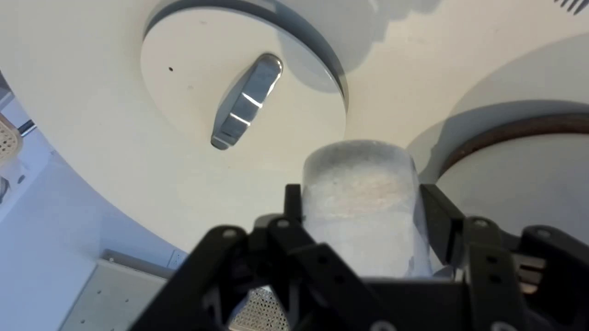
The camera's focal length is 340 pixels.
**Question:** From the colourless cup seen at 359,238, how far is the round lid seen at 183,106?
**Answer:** Close to 26.2 centimetres.

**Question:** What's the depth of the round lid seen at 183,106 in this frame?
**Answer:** It's 34.7 centimetres away.

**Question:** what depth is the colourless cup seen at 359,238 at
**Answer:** Close to 14.9 centimetres.

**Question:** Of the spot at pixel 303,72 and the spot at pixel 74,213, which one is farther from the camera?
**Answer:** That would be the spot at pixel 74,213.

